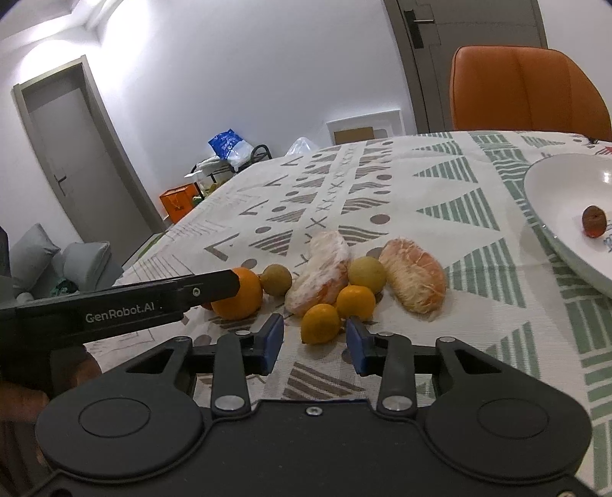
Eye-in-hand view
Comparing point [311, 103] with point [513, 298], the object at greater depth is point [311, 103].
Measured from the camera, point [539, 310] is 5.3 inches away.
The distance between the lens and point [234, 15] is 50.3 inches.
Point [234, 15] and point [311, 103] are 32.0 inches apart.
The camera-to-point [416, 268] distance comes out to 7.1 inches.
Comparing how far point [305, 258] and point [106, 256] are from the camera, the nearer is point [305, 258].
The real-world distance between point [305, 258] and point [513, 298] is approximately 6.9 inches.
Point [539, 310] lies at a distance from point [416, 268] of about 3.5 inches.
